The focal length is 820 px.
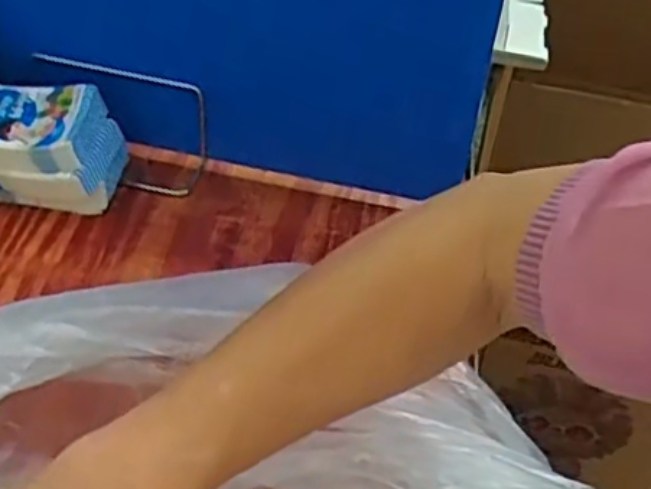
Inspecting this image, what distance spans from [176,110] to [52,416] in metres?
0.295

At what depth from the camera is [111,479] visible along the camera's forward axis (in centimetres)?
33.9

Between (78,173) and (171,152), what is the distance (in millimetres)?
108

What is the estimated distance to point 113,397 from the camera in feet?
1.533

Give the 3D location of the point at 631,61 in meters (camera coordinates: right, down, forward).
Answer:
(0.376, -0.225, 0.993)

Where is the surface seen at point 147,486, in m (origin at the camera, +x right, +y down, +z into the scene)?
(-0.073, 0.100, 0.338)

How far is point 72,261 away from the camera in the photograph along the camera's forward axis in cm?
61.4

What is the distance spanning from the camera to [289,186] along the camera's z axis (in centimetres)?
68.6

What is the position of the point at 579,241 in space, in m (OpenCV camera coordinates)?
(0.097, -0.001, 0.310)

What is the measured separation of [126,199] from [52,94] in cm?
9.7

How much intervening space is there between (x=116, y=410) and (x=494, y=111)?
0.484 meters

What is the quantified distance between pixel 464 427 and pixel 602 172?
19.4 centimetres

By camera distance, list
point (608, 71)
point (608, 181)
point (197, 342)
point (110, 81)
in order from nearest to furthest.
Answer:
1. point (608, 181)
2. point (197, 342)
3. point (110, 81)
4. point (608, 71)

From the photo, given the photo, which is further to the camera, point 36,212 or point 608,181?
point 36,212

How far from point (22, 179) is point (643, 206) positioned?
47.4 cm

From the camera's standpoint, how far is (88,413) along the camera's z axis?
1.546ft

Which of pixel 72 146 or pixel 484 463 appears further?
pixel 72 146

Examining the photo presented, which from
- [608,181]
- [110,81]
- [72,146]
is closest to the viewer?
[608,181]

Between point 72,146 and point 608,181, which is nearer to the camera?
point 608,181

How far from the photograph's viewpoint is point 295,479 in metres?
0.445

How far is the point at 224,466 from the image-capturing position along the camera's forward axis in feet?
1.126

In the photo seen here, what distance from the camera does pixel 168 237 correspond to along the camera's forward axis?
0.632 metres

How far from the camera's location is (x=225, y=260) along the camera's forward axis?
624mm
